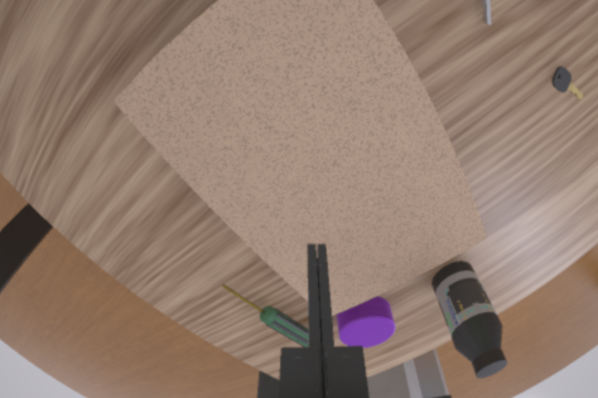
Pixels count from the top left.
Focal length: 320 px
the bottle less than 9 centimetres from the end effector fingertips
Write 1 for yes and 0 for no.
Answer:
0
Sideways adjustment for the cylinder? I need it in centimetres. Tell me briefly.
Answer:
5.7 centimetres to the right, more or less.
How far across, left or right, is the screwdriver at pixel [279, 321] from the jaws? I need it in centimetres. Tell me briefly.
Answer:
3.0 centimetres to the left, more or less.
